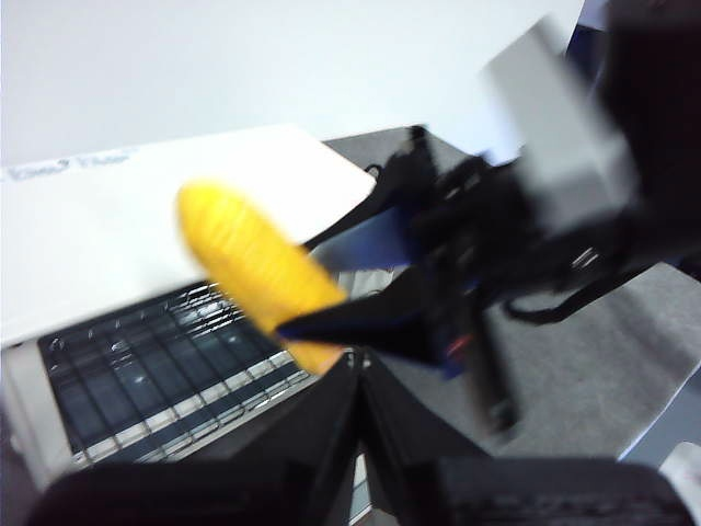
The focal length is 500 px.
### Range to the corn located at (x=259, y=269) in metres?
0.228 meters

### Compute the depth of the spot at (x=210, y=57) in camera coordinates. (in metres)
0.785 meters

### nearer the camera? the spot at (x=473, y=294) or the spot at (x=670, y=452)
the spot at (x=473, y=294)

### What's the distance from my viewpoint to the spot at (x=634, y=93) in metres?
0.171 meters

